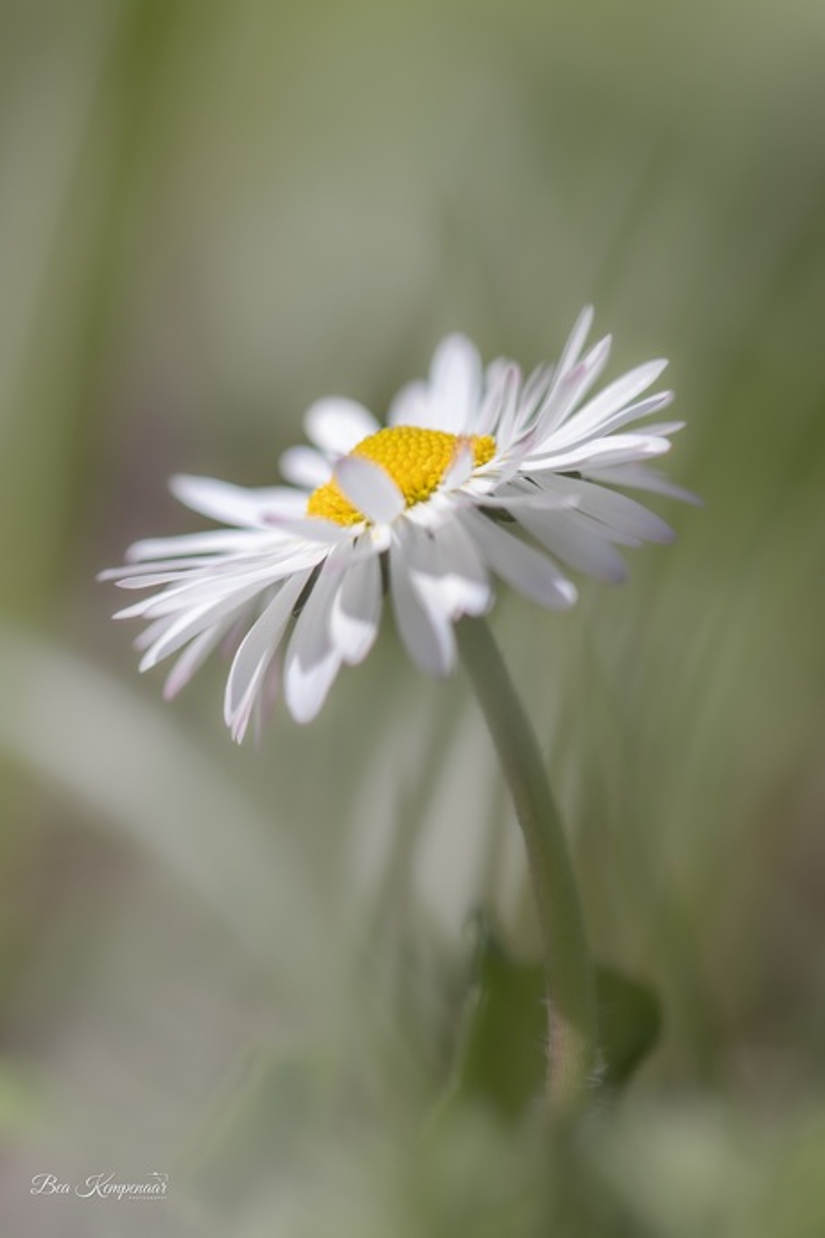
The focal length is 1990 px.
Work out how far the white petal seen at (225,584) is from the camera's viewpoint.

3.1 inches

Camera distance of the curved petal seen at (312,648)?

2.9 inches

